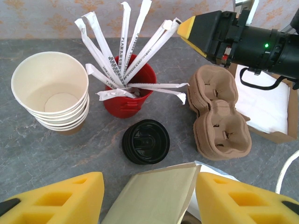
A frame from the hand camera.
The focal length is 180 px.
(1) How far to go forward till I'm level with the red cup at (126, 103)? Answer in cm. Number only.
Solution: 24.6
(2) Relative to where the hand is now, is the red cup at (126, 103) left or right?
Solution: left
